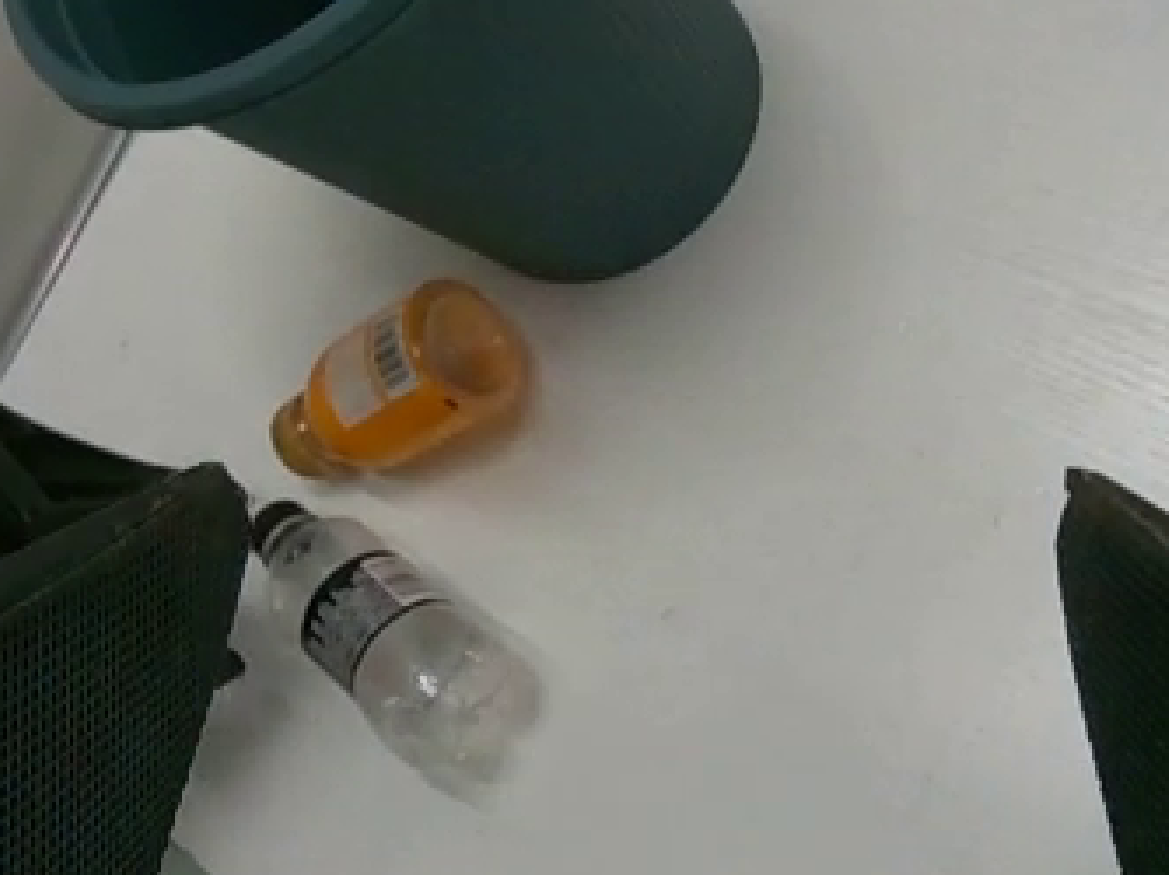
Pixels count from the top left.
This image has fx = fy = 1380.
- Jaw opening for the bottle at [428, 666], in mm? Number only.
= 53
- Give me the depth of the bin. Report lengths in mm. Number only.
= 476
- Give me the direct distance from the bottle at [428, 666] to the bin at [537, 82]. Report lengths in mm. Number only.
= 233
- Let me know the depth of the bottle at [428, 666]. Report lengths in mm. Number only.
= 540
